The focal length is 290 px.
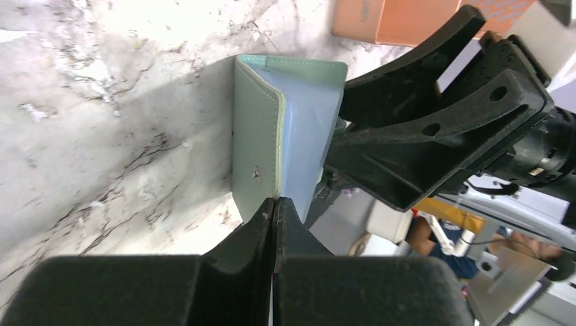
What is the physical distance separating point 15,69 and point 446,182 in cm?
21.1

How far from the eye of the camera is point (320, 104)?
0.570 feet

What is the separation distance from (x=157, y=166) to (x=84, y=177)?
37 mm

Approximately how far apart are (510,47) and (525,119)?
51 mm

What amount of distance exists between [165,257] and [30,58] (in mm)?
112

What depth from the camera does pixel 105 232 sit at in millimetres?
151

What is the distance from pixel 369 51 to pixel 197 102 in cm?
27.0

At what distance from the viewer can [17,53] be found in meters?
0.098

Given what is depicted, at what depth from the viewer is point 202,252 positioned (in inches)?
9.04

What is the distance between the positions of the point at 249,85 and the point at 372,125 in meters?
0.112

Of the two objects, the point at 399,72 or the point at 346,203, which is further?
the point at 346,203

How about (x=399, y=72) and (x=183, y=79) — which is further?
(x=399, y=72)

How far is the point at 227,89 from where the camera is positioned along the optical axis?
186 millimetres

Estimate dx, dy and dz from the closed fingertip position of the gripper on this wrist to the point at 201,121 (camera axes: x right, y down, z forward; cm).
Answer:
(-4.7, -4.6, 2.9)

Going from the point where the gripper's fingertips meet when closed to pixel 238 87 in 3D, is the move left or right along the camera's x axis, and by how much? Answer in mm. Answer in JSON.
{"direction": "left", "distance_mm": 25}

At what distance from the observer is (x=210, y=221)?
0.731ft

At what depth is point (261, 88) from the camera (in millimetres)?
146

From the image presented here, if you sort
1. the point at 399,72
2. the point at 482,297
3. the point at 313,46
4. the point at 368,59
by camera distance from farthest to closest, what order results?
the point at 482,297 → the point at 368,59 → the point at 313,46 → the point at 399,72

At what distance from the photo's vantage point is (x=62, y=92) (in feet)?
0.370

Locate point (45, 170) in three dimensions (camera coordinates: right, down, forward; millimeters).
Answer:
(-99, 1, 118)

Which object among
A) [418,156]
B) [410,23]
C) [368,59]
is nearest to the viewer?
[418,156]

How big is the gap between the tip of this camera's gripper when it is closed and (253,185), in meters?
0.031

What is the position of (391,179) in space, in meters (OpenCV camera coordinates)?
(0.066, 0.008, 0.192)

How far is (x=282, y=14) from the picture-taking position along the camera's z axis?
20.2cm

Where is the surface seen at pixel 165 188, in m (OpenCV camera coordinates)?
(-0.074, 0.013, 0.174)

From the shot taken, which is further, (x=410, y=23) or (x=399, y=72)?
(x=410, y=23)

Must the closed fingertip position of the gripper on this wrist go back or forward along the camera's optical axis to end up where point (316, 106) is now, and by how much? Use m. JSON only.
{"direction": "forward", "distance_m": 0.020}
